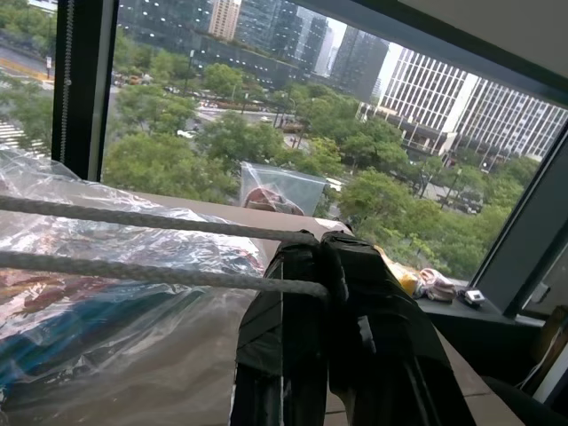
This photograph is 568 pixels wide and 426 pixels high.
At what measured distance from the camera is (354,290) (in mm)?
64

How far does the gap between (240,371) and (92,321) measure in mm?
225

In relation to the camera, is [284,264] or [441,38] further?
[441,38]

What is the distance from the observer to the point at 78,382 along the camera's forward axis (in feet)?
0.724

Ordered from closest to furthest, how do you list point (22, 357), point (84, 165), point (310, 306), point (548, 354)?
point (310, 306) < point (22, 357) < point (84, 165) < point (548, 354)

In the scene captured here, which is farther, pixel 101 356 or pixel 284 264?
pixel 101 356

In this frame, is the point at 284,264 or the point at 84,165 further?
the point at 84,165

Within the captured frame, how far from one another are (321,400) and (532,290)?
129.3 centimetres

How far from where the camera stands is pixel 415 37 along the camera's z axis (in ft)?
2.606

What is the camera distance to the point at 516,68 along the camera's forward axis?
850 millimetres

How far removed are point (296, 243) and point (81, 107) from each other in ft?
2.297

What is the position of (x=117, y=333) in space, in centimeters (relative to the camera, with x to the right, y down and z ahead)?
(-11.4, 8.4, 24.4)

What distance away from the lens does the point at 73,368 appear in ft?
0.732

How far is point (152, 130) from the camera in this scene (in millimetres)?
824

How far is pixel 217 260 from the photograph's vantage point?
12.50 inches

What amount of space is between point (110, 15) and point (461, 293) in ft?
3.826

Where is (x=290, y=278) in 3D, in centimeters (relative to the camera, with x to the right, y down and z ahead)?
(0.2, 1.3, 7.0)

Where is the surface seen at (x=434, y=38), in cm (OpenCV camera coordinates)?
(35.2, -39.7, 78.2)

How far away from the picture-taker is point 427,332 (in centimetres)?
6.1

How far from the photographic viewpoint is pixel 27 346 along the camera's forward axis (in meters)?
0.214

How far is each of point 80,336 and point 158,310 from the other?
5.3 centimetres

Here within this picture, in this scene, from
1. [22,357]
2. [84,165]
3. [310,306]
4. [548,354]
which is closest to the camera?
[310,306]

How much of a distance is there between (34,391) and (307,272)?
225 millimetres
